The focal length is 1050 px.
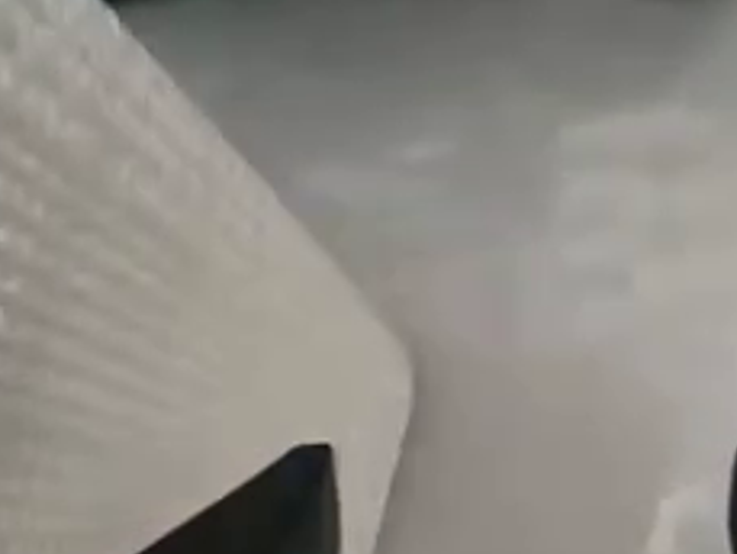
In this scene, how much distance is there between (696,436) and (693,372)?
1.5 centimetres

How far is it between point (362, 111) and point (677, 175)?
0.09m

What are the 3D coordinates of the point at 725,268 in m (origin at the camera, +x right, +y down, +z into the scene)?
(0.085, -0.002, 0.243)

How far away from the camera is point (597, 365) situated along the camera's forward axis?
249mm

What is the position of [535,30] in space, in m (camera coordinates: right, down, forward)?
(0.045, -0.066, 0.280)

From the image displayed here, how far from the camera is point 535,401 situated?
252 millimetres

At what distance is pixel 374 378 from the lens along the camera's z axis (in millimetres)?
236

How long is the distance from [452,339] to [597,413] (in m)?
0.04

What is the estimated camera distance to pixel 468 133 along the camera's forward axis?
11.01 inches

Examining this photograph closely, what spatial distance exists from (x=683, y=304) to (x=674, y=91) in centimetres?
5.6

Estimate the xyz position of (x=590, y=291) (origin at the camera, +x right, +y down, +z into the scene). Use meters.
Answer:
(0.055, 0.004, 0.255)

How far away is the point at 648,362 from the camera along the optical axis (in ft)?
0.80

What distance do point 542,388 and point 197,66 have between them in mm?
147

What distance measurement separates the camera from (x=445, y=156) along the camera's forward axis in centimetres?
28.0

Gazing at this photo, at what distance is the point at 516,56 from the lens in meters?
0.28

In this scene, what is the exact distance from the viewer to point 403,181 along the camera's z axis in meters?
0.28

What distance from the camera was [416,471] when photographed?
258 mm
